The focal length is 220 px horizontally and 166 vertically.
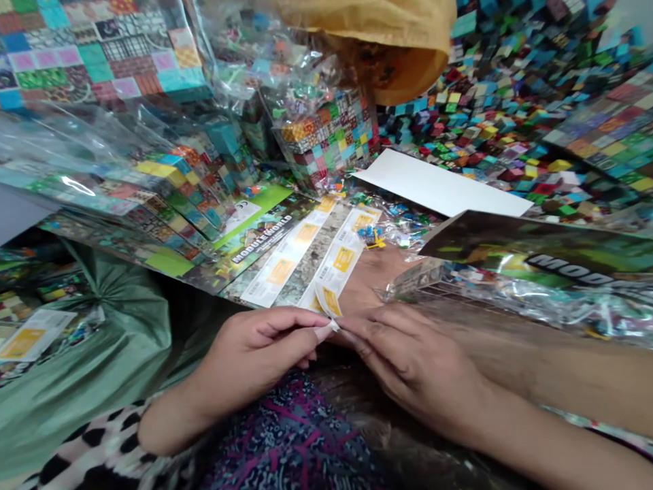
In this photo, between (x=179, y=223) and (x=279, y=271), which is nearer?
(x=179, y=223)

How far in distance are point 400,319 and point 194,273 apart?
0.908 ft

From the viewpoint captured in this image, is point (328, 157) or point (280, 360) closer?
point (280, 360)

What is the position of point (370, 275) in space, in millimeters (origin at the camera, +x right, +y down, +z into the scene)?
(61, 58, 306)

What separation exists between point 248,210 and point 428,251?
0.307 metres

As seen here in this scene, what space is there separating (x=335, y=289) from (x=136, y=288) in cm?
43.6

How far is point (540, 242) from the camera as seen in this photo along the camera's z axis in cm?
12.4

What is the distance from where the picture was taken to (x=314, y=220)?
1.211ft

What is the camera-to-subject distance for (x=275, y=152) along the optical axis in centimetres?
37.6

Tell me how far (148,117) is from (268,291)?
27.6 cm

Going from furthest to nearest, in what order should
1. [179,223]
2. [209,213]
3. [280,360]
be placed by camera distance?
1. [209,213]
2. [179,223]
3. [280,360]

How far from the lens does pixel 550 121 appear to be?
0.485 meters

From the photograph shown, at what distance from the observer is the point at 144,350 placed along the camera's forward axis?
0.385 meters

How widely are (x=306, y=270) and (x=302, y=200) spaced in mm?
170

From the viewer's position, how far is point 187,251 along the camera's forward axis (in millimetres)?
269

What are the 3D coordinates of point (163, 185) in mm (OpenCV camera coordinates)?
(-160, -77, 207)

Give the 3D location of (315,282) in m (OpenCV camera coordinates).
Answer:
(-0.013, 0.060, 0.255)

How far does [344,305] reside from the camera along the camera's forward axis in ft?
0.935

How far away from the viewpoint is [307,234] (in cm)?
34.9

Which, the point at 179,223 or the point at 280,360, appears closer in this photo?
the point at 280,360

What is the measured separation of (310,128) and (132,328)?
56.1 cm

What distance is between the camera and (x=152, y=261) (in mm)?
310

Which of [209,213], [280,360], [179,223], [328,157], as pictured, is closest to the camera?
[280,360]
